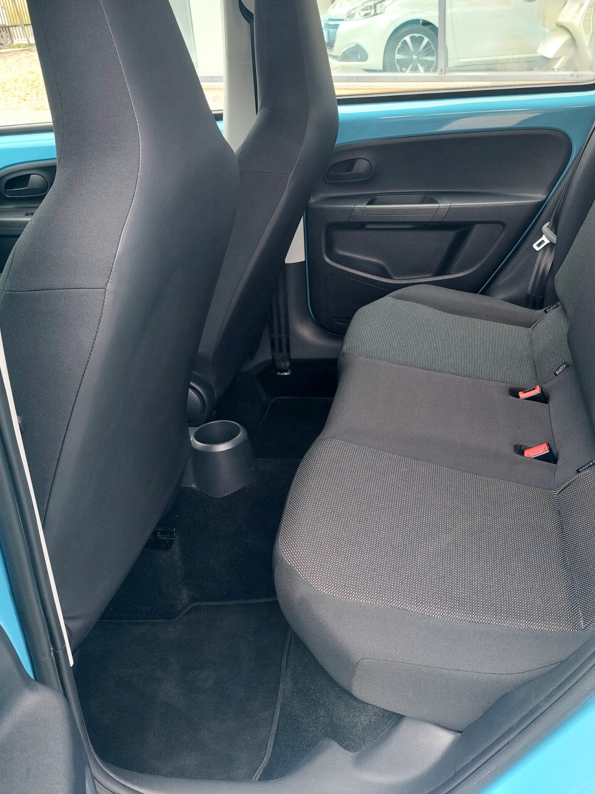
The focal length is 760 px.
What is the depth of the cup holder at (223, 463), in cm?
141.6
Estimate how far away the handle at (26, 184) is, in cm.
185.9
